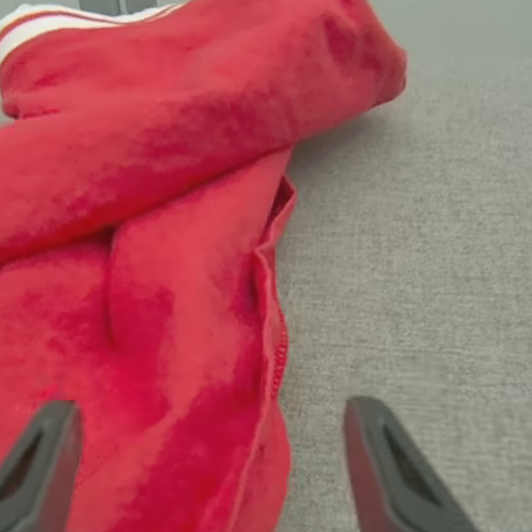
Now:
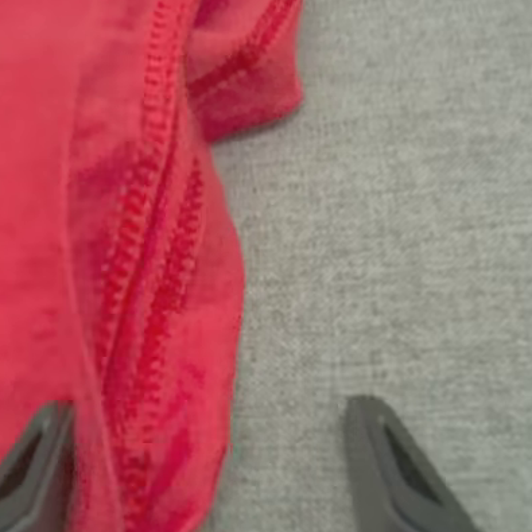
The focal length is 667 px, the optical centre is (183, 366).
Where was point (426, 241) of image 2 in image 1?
out of view
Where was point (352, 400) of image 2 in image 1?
moved
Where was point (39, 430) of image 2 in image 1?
on the gripper
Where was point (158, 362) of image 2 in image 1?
moved
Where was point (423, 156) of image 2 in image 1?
out of view
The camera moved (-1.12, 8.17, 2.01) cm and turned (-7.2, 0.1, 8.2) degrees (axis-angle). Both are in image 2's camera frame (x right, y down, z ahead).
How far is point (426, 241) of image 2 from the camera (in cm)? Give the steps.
Same point in image 1: out of view, so can't triangulate
Estimated depth ~ 11.2 cm
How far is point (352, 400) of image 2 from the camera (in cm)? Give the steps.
Same point in image 1: it moved, so can't triangulate
Estimated depth ~ 9.8 cm
